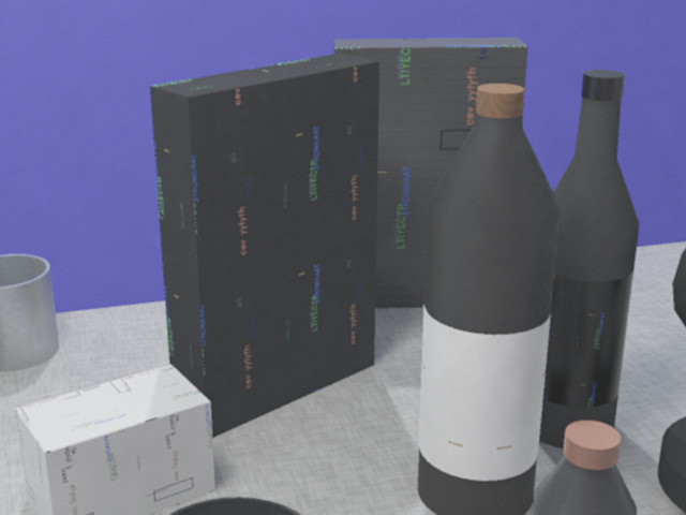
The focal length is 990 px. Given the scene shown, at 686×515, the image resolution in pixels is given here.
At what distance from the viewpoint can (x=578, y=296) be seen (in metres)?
0.763

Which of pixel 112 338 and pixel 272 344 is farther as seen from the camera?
pixel 112 338

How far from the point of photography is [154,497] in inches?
28.51

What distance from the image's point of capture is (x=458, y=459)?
27.66 inches

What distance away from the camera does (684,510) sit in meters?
0.730

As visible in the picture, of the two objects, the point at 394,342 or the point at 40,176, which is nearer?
the point at 394,342

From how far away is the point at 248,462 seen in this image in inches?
31.16

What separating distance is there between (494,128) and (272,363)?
12.43 inches

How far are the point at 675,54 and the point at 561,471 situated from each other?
1.083 meters

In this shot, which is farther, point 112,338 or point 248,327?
point 112,338

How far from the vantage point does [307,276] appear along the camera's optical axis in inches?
33.34

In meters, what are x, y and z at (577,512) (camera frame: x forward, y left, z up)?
(0.550, -0.130, -0.141)

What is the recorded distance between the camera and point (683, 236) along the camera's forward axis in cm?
161.4

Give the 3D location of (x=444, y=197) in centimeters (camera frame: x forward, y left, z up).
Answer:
(65.3, -6.7, 3.9)

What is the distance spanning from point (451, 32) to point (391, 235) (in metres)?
0.458

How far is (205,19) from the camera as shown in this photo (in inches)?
50.00

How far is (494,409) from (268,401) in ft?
0.803
